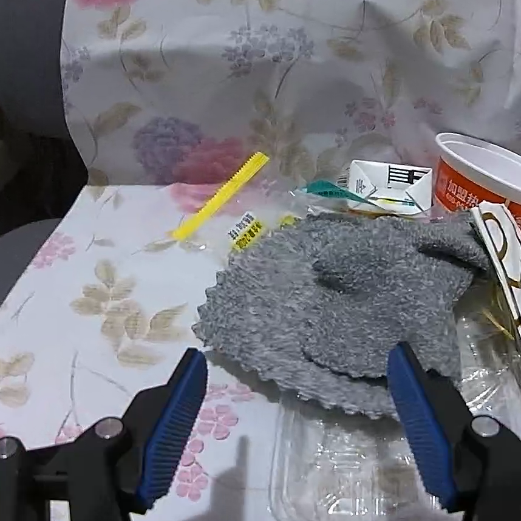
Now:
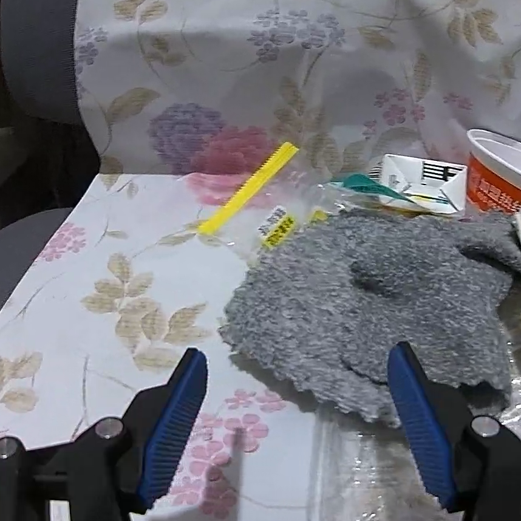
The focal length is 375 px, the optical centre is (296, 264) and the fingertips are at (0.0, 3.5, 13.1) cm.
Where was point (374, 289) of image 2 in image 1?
[335, 286]
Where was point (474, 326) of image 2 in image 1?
[426, 318]
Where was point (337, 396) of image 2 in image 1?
[297, 385]
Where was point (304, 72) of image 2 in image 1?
[276, 85]
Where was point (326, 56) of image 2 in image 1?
[296, 69]
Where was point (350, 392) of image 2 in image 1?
[311, 381]
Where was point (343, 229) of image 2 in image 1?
[309, 232]
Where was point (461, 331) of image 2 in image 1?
[414, 323]
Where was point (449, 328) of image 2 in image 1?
[403, 321]
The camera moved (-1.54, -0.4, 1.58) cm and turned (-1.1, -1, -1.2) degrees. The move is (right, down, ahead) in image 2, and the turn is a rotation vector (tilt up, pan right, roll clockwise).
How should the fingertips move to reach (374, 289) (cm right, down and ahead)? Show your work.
Same point in image 1: (335, 286)
Lens distortion: small
Corrected for the turn = (335, 286) rotated by (1.1, 1, 1.2) degrees = (341, 280)
Parallax in x = 341 − 374 = -33 px
Pixels from centre = 341 − 296 = 45 px
Depth = (focal length × move right − pixels from centre × move ahead) / parallax = (375 × (-1.54) − 45 × 1.58) / (-33) = (-577.5 − 71.1) / (-33) = -648.6 / (-33) = 19.7 cm
Right of the camera = (x − centre x) × depth / focal length = (374 − 296) × 19.7 / 375 = 4.1 cm
Down from the camera = (y − centre y) × depth / focal length = (289 − 264) × 19.7 / 375 = 1.3 cm
From the fingertips = (right, down, depth) − fingertips = (4.1, 1.3, 19.7) − (0.0, 3.5, 13.1) = (4.1, -2.2, 6.6) cm
Between the fingers? no
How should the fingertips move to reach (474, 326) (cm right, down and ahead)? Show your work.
Same point in image 1: (426, 318)
Lens distortion: too large to triangulate
Depth by eye ≈ 15.0 cm
Right of the camera ≈ 7.8 cm
Down from the camera ≈ 2.7 cm
From the fingertips = (right, down, depth) − fingertips = (7.8, 2.7, 15.0) − (0.0, 3.5, 13.1) = (7.8, -0.8, 1.9) cm
Between the fingers? no
